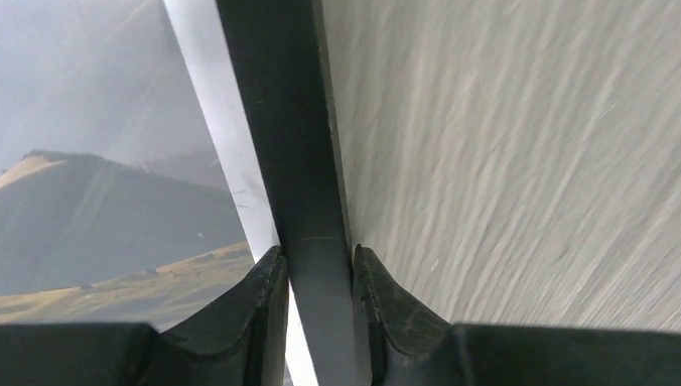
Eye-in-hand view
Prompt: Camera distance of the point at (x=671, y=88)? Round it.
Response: 0.12 metres

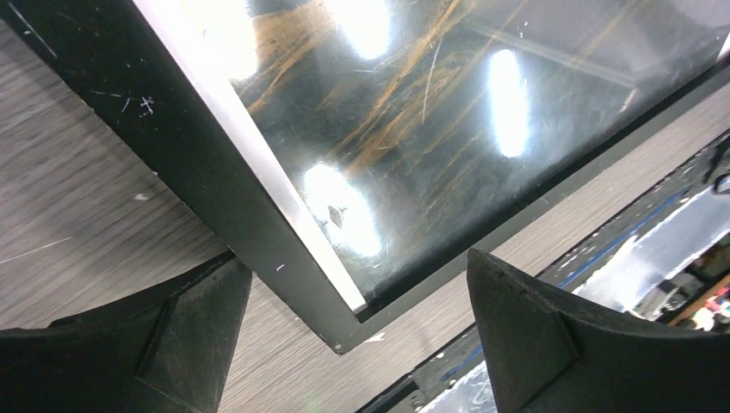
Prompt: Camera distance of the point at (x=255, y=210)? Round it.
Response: 0.13 metres

